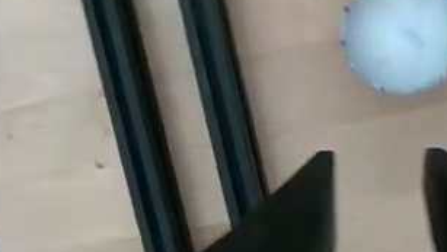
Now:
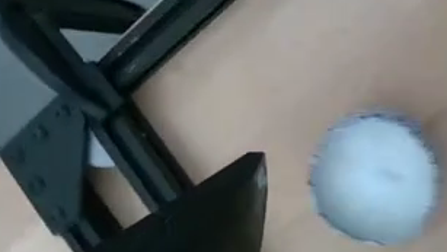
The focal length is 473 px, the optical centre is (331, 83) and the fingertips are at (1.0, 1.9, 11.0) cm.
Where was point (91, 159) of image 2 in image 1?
out of view
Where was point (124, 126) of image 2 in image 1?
out of view
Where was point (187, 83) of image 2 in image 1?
out of view
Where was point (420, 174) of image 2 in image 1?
[443, 47]
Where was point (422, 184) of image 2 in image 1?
[441, 57]
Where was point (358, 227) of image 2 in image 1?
[368, 70]
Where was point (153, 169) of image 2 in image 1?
out of view
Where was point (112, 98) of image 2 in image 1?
out of view
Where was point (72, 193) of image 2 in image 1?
out of view
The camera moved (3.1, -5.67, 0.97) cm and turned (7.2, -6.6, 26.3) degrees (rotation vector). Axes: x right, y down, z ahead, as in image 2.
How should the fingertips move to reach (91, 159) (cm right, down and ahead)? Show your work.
In image 1: out of view, so can't triangulate
Depth by eye ≈ 25.0 cm
Right of the camera = (x − centre x) × depth / focal length = (91 − 331) × 25.0 / 473 = -12.7 cm
Down from the camera = (y − centre y) × depth / focal length = (159 − 83) × 25.0 / 473 = 4.0 cm
Offset = (right, down, depth) − fingertips = (-12.7, 4.0, 25.0) − (1.0, 1.9, 11.0) = (-13.7, 2.1, 14.0) cm
If I closed now, would that point be between the fingertips? no
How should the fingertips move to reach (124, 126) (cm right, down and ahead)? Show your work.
In image 1: out of view, so can't triangulate
Depth by eye ≈ 24.6 cm
Right of the camera = (x − centre x) × depth / focal length = (124 − 331) × 24.6 / 473 = -10.8 cm
Down from the camera = (y − centre y) × depth / focal length = (126 − 83) × 24.6 / 473 = 2.2 cm
Offset = (right, down, depth) − fingertips = (-10.8, 2.2, 24.6) − (1.0, 1.9, 11.0) = (-11.8, 0.3, 13.6) cm
If I closed now, would that point be between the fingertips? no
